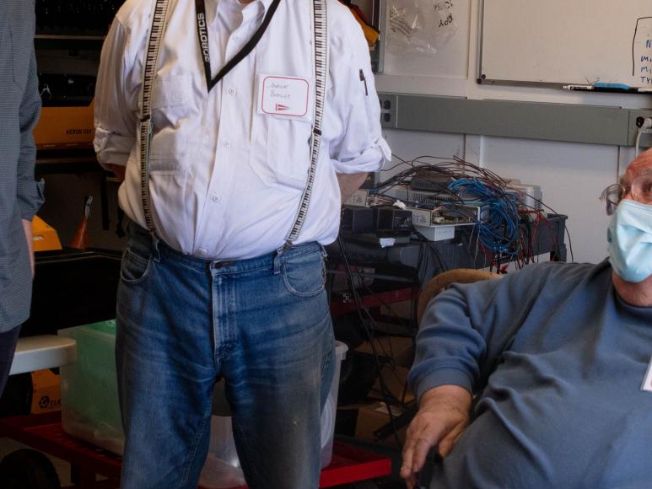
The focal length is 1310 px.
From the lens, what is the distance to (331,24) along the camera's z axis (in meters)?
2.60

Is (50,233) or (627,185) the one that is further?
(50,233)

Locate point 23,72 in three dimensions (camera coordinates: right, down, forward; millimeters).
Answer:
(-543, -312, 2435)

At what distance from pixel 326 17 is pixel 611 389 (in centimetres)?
99

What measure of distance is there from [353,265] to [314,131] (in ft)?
4.41

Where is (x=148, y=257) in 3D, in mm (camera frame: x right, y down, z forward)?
(-334, 24, 2561)

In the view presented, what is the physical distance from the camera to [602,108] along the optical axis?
191 inches

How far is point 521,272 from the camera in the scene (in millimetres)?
2309

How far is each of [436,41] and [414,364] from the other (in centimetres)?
324

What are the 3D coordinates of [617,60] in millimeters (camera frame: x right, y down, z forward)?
(1096, -693, 4839)

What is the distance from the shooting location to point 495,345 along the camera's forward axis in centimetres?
228

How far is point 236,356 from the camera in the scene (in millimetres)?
2548

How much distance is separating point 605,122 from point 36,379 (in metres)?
2.21

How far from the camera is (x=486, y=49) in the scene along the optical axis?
17.0 feet

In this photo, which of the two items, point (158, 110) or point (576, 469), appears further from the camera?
point (158, 110)

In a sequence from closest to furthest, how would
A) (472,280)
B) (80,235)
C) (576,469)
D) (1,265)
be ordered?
(576,469) < (1,265) < (472,280) < (80,235)

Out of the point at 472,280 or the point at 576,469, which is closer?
the point at 576,469

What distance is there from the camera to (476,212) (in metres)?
4.14

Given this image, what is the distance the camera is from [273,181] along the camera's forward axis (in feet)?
8.19

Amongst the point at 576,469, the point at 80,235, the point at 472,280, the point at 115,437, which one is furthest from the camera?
the point at 80,235

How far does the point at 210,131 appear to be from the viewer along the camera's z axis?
8.13ft

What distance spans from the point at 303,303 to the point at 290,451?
0.29 metres

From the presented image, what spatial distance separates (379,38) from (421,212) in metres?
1.63
